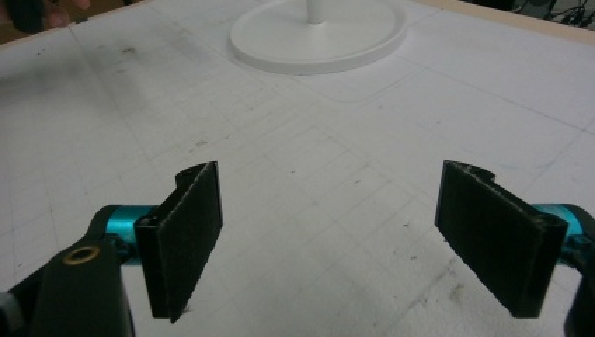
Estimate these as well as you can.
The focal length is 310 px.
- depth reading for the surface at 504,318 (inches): 5.4
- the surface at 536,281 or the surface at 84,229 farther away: surface at 84,229
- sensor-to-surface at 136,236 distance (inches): 2.7
